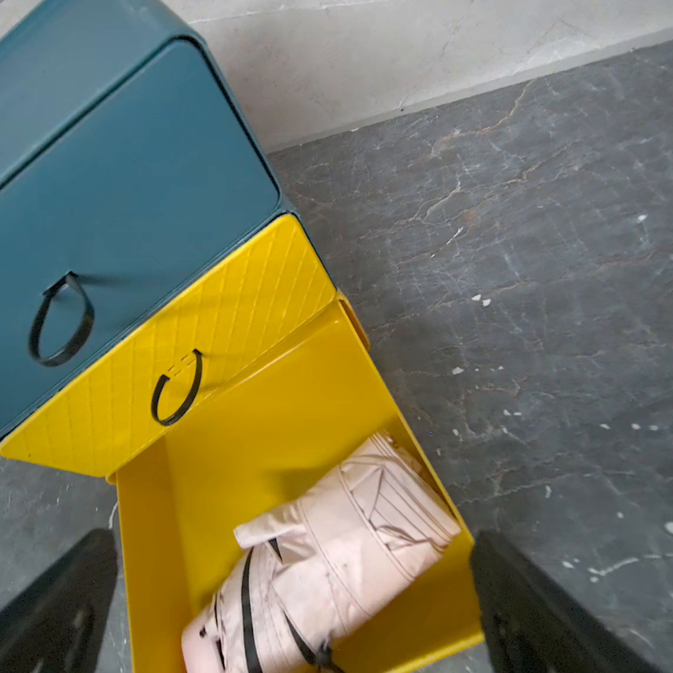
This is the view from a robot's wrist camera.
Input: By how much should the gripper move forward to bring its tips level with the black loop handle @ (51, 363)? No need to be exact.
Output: about 0.05 m
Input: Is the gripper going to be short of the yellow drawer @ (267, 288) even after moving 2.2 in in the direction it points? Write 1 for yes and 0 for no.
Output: 1
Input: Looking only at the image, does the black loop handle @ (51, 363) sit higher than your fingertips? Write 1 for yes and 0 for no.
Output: 1
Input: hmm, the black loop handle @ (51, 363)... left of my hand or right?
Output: left
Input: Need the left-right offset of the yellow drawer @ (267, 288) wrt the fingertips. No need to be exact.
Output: left 0.02 m
